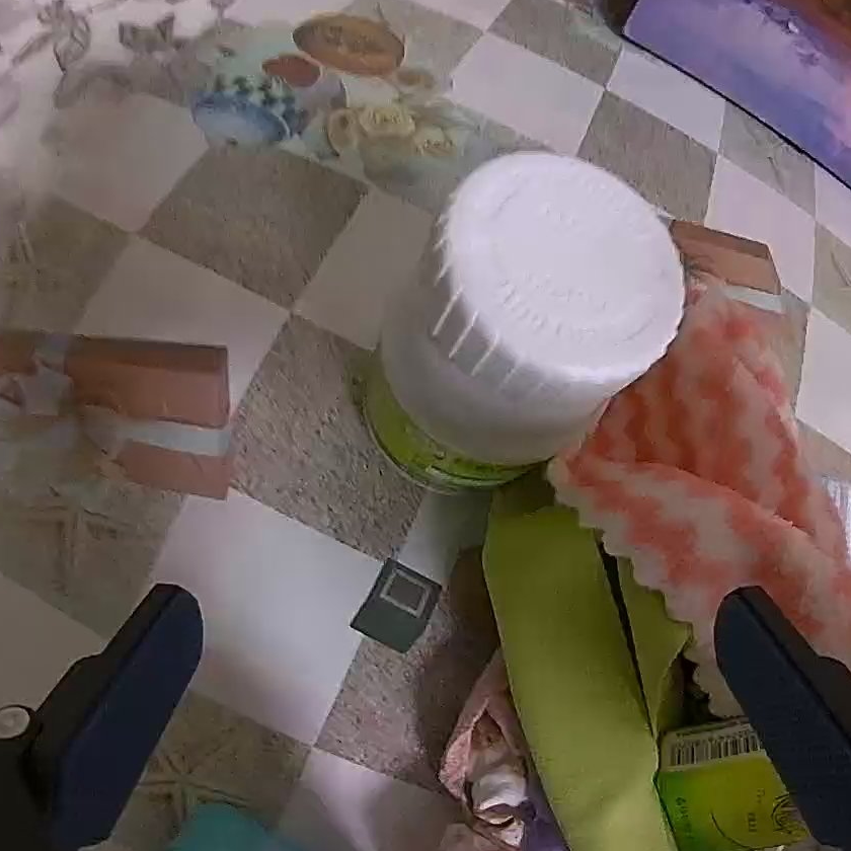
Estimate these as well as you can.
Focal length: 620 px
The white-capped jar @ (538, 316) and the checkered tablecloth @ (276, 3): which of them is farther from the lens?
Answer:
The checkered tablecloth.
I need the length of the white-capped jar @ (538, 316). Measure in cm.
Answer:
Approximately 7.1 cm.
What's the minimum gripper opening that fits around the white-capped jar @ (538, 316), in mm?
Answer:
Approximately 45 mm.
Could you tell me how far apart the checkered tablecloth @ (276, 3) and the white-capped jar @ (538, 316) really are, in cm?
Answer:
Approximately 25.7 cm.
